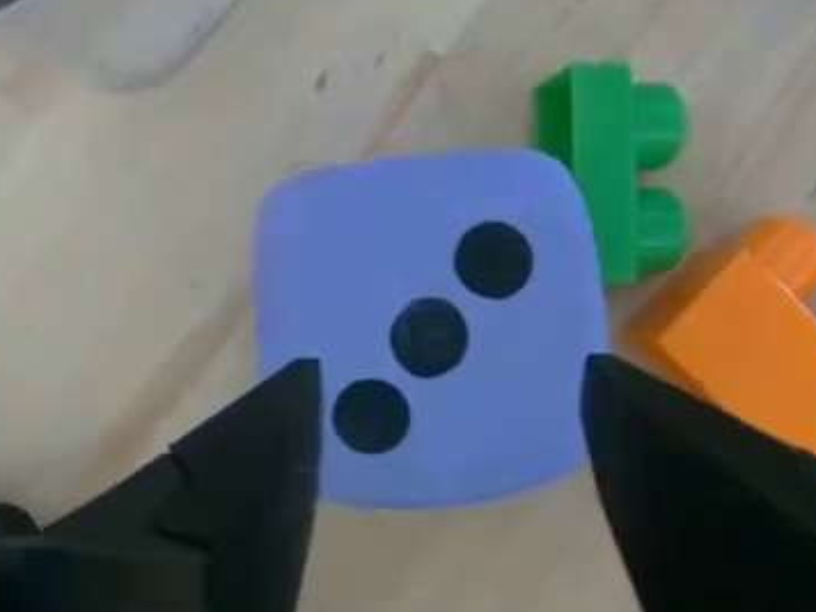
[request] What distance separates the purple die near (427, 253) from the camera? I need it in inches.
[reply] About 6.3 inches.
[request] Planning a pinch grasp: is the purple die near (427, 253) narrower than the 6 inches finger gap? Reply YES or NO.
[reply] YES.
